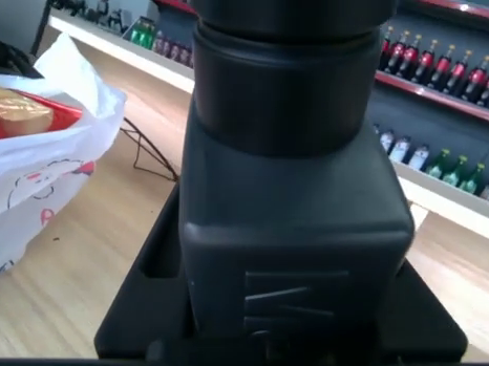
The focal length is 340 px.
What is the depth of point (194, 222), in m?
0.056
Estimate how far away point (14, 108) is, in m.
0.297
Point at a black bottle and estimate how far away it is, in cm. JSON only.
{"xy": [439, 77], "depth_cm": 152.0}
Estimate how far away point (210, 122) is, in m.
0.066
